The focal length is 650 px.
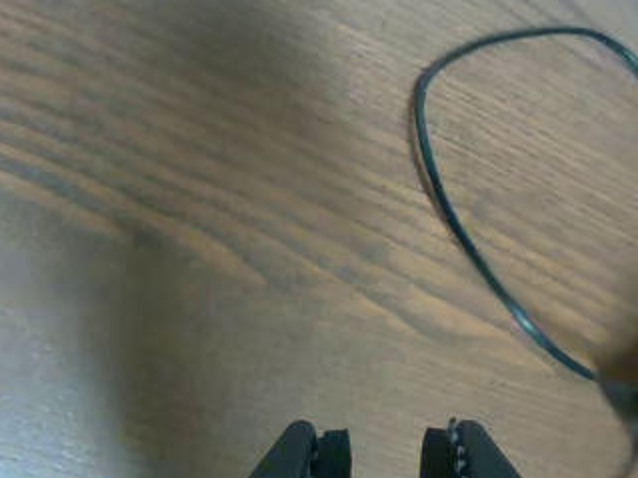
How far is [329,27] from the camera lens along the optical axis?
0.33 meters

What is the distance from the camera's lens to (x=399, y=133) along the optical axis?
1.083 ft

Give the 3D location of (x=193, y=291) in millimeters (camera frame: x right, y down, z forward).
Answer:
(-52, 22, 283)

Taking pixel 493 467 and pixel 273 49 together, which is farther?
pixel 273 49

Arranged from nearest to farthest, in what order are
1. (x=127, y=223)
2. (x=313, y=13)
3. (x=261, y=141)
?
1. (x=127, y=223)
2. (x=261, y=141)
3. (x=313, y=13)

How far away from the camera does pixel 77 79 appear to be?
287 mm

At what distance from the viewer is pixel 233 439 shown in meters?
0.28

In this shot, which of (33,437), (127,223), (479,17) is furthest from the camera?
(479,17)

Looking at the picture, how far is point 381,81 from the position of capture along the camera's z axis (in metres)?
0.33

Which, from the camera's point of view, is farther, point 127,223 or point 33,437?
point 127,223

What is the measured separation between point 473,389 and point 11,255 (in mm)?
211

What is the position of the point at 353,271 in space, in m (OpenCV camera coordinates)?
(0.017, 0.015, 0.307)

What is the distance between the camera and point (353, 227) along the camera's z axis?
0.31 meters

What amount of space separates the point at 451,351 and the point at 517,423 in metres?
0.05

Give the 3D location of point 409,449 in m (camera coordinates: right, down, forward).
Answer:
(0.042, 0.097, 0.298)

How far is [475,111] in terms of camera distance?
0.35 meters

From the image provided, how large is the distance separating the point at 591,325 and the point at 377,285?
0.13 metres

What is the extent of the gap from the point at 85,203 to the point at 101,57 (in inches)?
2.60

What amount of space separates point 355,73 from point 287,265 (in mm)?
106

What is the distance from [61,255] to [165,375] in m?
0.06

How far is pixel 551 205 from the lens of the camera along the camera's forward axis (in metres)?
0.35

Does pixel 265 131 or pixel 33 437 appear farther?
pixel 265 131

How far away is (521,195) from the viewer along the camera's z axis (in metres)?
0.35
